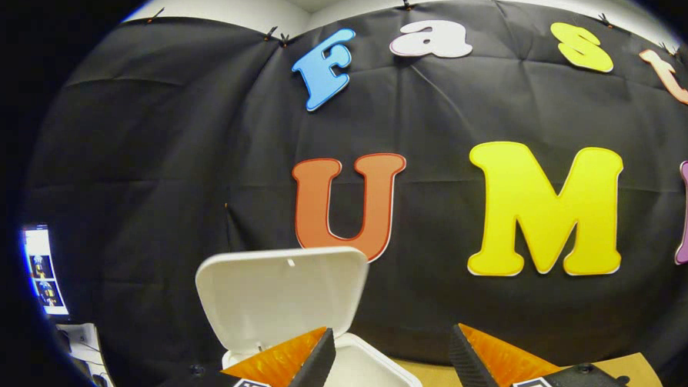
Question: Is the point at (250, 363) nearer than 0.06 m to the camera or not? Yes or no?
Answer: No

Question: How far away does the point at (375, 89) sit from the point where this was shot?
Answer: Maybe 0.589 m.

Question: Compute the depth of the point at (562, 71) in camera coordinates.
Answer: Looks like 0.342 m.

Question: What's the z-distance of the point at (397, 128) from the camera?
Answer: The point at (397, 128) sits about 0.539 m away.

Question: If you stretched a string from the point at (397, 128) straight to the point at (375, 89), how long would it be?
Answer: About 0.155 m, straight-line.

